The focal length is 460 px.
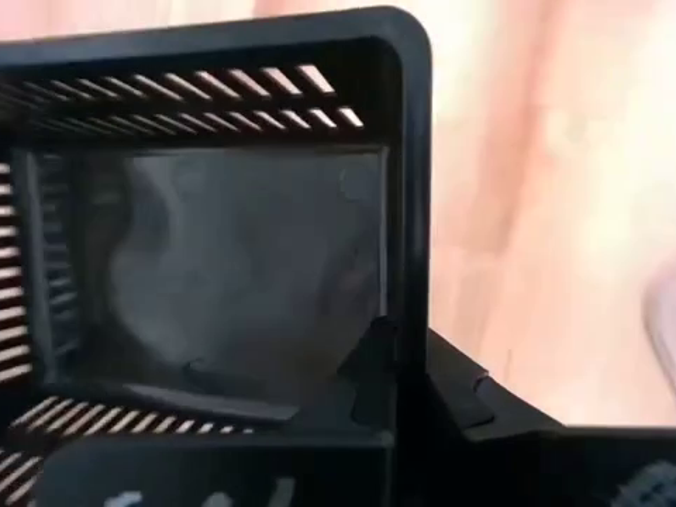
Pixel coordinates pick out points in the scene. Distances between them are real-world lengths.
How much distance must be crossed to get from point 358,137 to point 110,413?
15.7cm

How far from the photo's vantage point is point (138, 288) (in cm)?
20.4

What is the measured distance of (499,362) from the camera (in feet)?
0.67

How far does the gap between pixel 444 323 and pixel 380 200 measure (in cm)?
6.8

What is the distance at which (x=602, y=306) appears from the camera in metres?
0.20

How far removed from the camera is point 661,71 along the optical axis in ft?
0.65

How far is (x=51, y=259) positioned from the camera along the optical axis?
0.21 metres

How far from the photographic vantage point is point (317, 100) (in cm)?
12.6

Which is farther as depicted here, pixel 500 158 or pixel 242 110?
pixel 500 158

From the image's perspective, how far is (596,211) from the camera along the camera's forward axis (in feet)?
0.66

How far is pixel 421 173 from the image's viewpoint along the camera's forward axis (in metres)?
0.08

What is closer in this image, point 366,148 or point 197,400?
point 366,148

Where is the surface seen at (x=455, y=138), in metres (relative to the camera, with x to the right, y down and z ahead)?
(0.053, -0.052, 0.203)

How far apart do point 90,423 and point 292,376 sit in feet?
0.28

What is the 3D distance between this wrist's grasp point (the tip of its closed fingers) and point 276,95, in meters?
0.07

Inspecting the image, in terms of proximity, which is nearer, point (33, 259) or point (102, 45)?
point (102, 45)

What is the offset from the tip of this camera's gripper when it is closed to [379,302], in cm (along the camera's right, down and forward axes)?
(0.1, 0.0, 7.1)

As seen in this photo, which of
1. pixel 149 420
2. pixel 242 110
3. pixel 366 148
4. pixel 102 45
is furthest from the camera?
pixel 149 420

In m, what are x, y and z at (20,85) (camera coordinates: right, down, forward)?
(-0.082, -0.043, 0.120)

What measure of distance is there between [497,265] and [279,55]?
5.73 inches

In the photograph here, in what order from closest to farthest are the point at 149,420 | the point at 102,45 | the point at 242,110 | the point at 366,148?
the point at 102,45
the point at 242,110
the point at 366,148
the point at 149,420

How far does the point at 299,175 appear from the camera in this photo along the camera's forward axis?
18.0 cm

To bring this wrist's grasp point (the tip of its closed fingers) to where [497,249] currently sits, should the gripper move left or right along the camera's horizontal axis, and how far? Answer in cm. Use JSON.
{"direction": "right", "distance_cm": 5.7}

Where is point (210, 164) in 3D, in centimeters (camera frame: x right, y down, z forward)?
(-5.2, -3.6, 18.8)

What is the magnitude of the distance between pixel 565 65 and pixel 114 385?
0.25m

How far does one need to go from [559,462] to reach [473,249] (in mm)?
172

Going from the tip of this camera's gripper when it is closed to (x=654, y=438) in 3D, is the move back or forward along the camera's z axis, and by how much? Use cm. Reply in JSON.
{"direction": "back", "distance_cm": 7.5}
